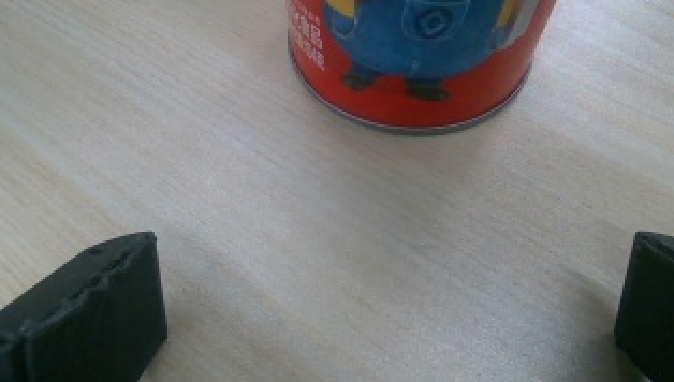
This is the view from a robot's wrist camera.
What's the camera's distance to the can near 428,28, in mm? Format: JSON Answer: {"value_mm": 95}
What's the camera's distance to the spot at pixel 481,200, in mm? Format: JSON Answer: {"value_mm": 115}
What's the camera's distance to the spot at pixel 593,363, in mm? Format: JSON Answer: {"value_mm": 96}
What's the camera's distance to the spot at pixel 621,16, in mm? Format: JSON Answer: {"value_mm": 146}
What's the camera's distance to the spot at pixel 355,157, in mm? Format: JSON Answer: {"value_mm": 122}
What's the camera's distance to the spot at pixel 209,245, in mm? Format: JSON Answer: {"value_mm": 110}
